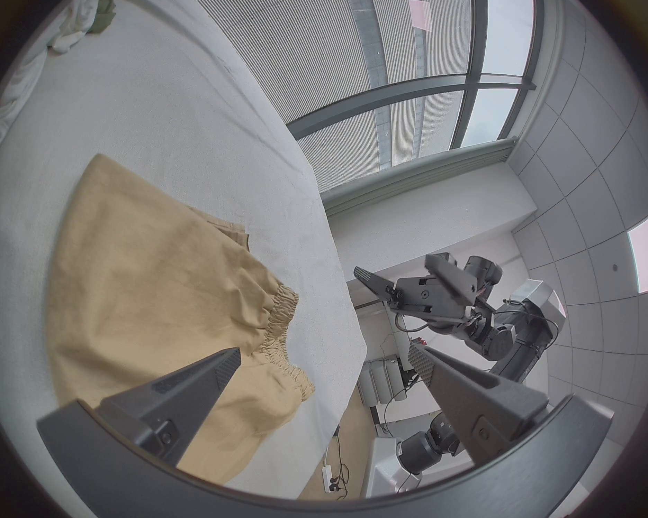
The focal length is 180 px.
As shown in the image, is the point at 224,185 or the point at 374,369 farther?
the point at 374,369

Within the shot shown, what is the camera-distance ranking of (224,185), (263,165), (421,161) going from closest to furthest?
(224,185)
(263,165)
(421,161)

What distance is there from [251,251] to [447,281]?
260 millimetres

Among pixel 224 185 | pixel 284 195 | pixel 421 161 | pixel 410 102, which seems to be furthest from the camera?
pixel 421 161

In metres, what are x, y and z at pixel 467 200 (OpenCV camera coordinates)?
(1.641, -0.670, 1.661)

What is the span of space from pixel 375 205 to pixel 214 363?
2075 millimetres

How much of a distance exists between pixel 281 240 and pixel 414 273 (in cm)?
235.7

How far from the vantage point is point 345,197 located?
1734 millimetres

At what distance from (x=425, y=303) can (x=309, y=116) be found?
1.394m

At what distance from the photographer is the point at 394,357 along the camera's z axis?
6.873ft

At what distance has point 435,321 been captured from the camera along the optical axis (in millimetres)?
195

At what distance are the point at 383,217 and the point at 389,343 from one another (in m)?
1.711

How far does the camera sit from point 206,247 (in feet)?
0.453

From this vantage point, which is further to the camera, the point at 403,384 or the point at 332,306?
the point at 403,384

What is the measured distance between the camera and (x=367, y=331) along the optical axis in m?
2.437

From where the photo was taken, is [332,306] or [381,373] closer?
[332,306]

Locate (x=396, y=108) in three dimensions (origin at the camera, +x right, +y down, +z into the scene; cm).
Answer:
(55.4, -113.1, 105.1)

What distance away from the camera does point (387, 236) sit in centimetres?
185.7

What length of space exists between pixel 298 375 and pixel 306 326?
0.174 m

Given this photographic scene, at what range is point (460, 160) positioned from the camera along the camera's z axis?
1.507 meters

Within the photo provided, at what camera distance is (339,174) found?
5.222 ft

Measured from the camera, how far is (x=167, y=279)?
100 mm

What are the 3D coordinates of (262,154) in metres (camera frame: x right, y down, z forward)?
(-0.166, -0.285, 0.434)
